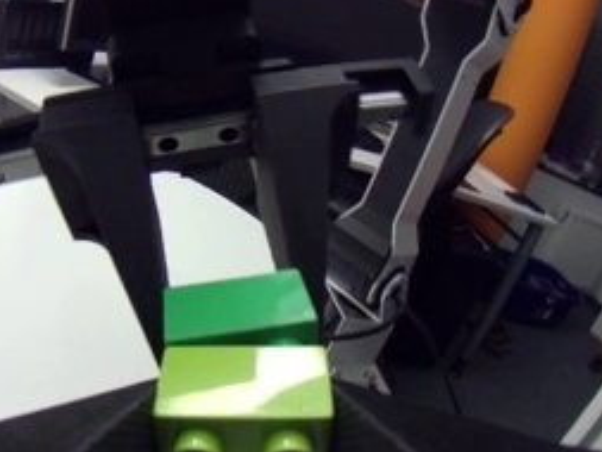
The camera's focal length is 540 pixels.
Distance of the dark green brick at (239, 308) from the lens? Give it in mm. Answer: 107 mm
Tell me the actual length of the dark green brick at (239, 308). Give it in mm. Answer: 30 mm
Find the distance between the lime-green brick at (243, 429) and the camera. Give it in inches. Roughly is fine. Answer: 3 in
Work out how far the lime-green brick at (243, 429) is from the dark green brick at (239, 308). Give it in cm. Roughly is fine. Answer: 3 cm
